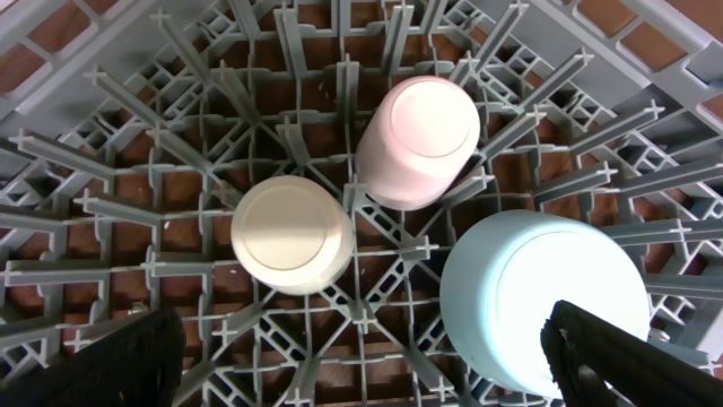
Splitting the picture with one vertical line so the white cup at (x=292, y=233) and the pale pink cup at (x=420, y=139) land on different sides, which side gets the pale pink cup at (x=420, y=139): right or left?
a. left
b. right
b. right
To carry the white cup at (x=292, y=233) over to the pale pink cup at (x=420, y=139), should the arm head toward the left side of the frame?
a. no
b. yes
a. no
